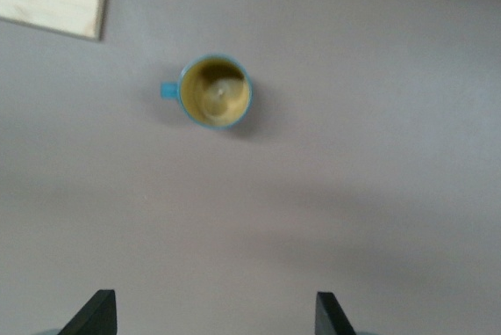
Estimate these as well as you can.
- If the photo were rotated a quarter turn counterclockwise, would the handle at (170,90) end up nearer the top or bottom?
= bottom
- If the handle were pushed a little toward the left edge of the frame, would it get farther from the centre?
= yes
